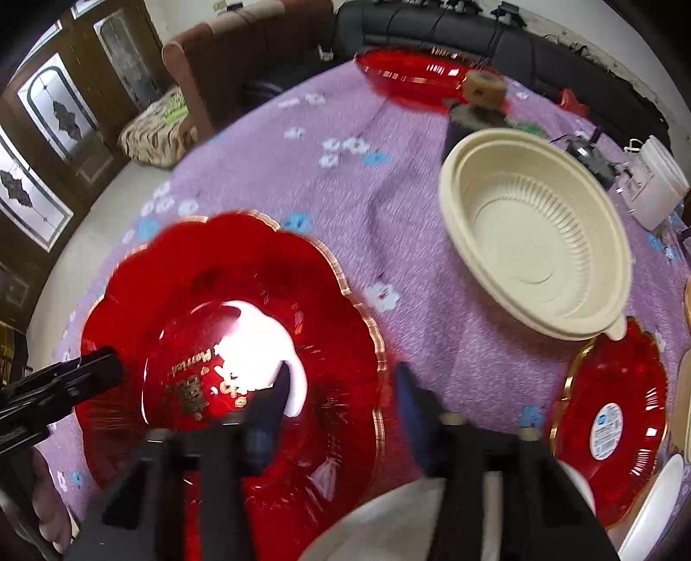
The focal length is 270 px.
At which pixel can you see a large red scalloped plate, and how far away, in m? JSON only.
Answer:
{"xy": [224, 276], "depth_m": 0.157}

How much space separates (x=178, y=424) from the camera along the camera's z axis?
0.134m

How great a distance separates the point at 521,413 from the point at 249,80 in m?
1.361

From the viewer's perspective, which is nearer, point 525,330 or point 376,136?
point 525,330

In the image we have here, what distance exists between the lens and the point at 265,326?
154 millimetres

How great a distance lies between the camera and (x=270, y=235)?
136 millimetres

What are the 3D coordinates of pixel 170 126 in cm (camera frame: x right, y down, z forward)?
(-99.9, -100.3, 107.0)

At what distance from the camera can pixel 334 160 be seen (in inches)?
8.14

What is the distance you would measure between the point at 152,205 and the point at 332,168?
18.7 cm

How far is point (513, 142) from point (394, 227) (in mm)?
110

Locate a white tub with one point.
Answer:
(656, 181)

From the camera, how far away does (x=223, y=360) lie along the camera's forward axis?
14.8 cm

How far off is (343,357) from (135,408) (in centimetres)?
15.6

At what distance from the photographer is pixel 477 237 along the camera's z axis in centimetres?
15.5

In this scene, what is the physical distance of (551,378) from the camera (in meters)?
0.122

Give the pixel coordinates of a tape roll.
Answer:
(482, 86)

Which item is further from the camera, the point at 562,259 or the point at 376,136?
the point at 376,136

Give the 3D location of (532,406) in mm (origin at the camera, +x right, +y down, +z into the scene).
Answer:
(114, 65, 118)

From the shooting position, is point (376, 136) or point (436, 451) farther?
point (376, 136)

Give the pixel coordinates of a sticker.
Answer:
[613,414]

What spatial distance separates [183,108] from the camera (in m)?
1.106

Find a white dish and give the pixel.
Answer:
[652,518]
